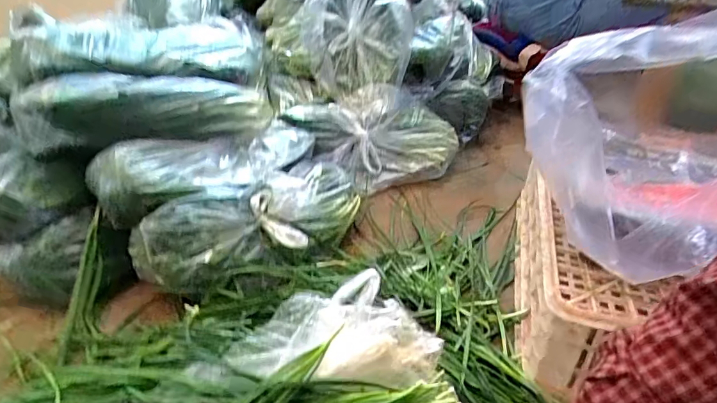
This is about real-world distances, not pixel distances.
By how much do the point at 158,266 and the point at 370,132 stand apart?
59.2 centimetres

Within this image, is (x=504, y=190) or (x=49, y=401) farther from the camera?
(x=504, y=190)

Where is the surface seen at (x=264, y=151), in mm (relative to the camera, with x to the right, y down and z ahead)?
(-176, -94, 851)

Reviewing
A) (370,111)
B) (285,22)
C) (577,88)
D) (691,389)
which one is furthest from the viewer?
(285,22)

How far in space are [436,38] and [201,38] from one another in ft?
1.928

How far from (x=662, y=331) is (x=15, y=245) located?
2.855 ft

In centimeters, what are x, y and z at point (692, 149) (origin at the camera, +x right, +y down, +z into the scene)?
(51.3, -8.0, 69.9)

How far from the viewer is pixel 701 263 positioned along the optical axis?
48.3cm

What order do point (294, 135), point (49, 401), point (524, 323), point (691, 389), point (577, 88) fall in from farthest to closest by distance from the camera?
1. point (294, 135)
2. point (524, 323)
3. point (49, 401)
4. point (577, 88)
5. point (691, 389)

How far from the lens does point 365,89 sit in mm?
1189

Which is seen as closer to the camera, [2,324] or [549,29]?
[2,324]

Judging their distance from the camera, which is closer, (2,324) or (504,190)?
(2,324)

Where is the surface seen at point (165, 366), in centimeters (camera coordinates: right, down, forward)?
(-25.9, 22.2, 61.2)

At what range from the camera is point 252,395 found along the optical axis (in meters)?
0.522

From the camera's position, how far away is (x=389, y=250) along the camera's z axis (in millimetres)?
908

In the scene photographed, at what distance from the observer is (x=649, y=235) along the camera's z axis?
476 mm

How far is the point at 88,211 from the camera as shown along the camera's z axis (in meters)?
0.793

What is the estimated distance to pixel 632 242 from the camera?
0.479 meters

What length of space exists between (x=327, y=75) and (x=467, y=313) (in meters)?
0.751

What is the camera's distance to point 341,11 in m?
1.162

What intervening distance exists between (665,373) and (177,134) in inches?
31.54

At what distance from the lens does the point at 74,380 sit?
59.9 cm

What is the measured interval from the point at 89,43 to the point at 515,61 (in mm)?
1136
